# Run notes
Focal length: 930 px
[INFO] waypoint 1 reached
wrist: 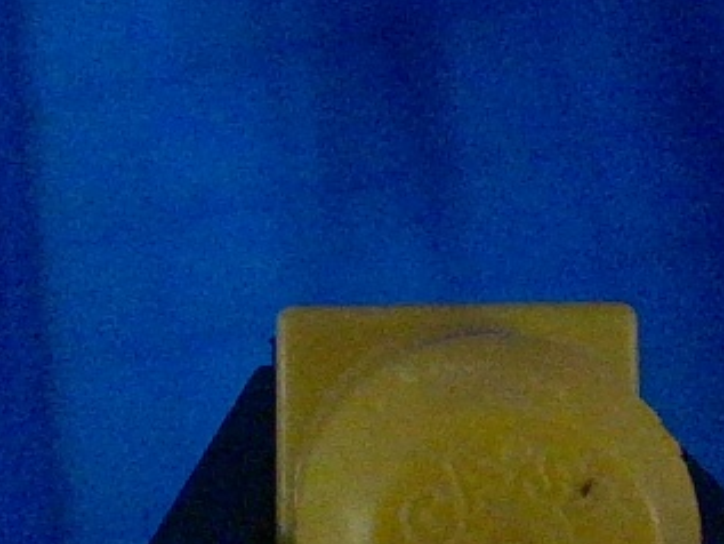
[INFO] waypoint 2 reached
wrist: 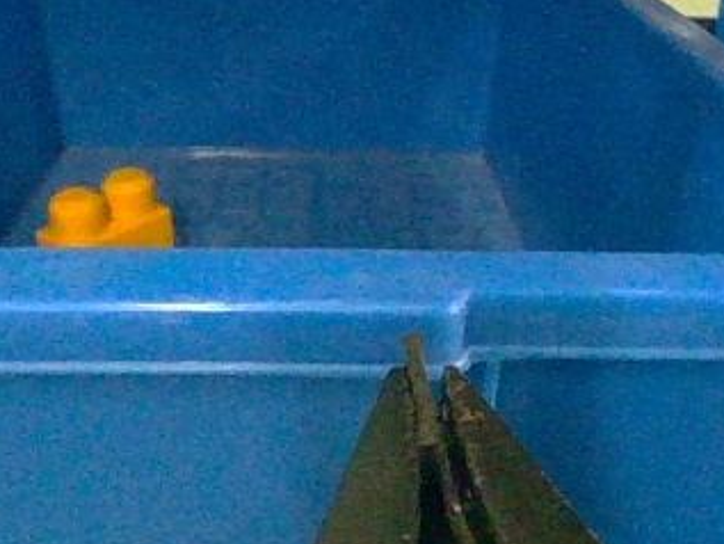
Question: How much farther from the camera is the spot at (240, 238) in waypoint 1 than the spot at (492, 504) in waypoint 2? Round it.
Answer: 14cm

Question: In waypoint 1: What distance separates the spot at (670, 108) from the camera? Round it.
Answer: 22cm

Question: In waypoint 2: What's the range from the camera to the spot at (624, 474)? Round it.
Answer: 20cm

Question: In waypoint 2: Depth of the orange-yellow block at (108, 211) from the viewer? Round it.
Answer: 49cm

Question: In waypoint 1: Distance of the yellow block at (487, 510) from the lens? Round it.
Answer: 7cm

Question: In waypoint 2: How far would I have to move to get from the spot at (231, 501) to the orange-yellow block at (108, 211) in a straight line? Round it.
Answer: 33cm

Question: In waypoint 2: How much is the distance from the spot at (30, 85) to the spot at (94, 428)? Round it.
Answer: 46cm

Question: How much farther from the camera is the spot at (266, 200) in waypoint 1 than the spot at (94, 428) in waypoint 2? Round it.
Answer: 4cm

